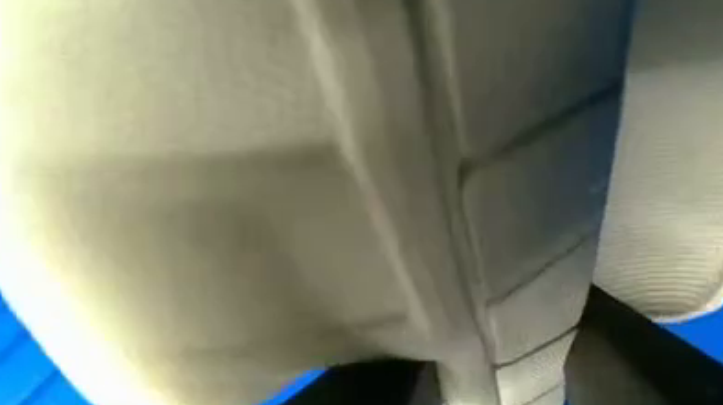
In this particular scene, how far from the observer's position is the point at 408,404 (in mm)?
65

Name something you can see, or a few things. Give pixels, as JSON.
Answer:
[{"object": "grey slide", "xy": [278, 110]}]

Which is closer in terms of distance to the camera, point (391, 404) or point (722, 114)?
point (391, 404)

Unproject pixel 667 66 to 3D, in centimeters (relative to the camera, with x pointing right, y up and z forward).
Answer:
(7.6, 3.4, 13.9)

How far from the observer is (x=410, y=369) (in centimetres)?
7.4

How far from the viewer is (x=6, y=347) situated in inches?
13.68

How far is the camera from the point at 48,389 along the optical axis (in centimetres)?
32.9

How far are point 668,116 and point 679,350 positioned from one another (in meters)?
0.093

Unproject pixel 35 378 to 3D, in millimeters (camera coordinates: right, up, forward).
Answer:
(-166, -91, 334)

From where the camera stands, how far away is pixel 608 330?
0.265ft

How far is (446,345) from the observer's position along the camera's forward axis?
0.086 metres

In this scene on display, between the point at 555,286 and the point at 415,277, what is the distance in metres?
0.025

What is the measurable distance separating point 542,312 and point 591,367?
0.011 m

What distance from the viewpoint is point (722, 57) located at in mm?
132

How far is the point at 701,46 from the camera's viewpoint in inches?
5.21
